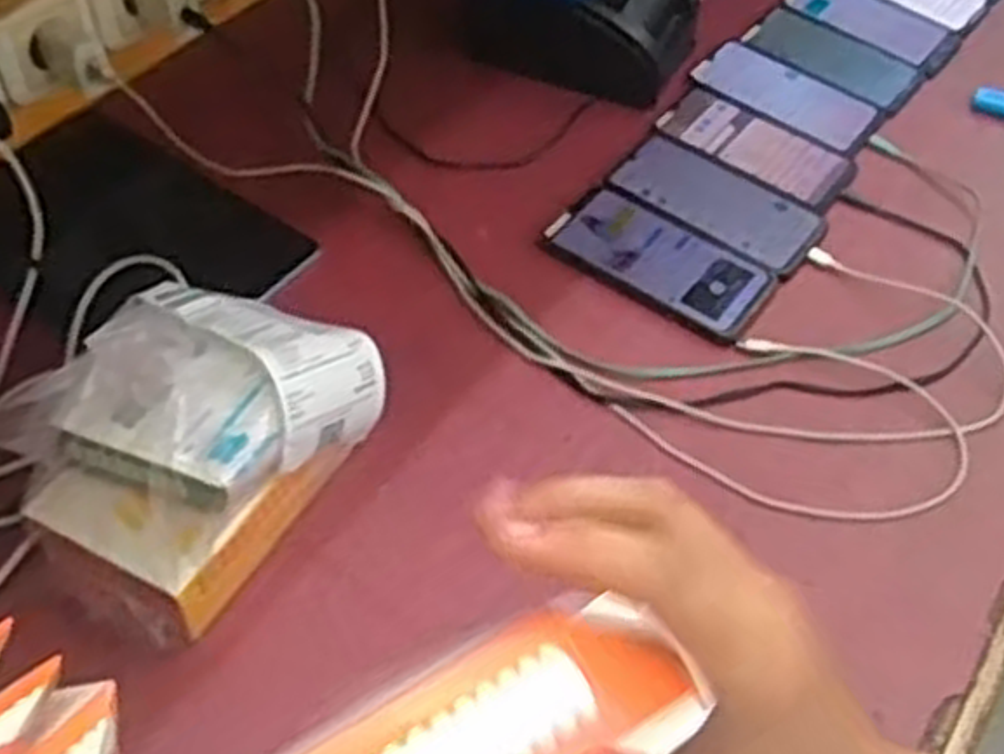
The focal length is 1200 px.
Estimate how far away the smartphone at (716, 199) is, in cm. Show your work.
Opposite edges: (626, 159), (808, 251)
Actual span across the line of sight: about 16.2 cm
Span in the image = sqrt((808 - 626)^2 + (251 - 159)^2) = 204 px
Depth = focal length * actual span / span in the image = 1200 * 16.2 / 204 = 95.3 cm
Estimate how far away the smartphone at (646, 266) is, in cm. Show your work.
Opposite edges: (562, 215), (755, 318)
Actual span across the line of sight: about 16.4 cm
Span in the image = sqrt((755 - 562)^2 + (318 - 215)^2) = 219 px
Depth = focal length * actual span / span in the image = 1200 * 16.4 / 219 = 89.9 cm
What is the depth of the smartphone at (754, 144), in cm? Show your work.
Opposite edges: (673, 107), (842, 191)
Actual span across the line of sight: about 15.8 cm
Span in the image = sqrt((842 - 673)^2 + (191 - 107)^2) = 189 px
Depth = focal length * actual span / span in the image = 1200 * 15.8 / 189 = 100.3 cm
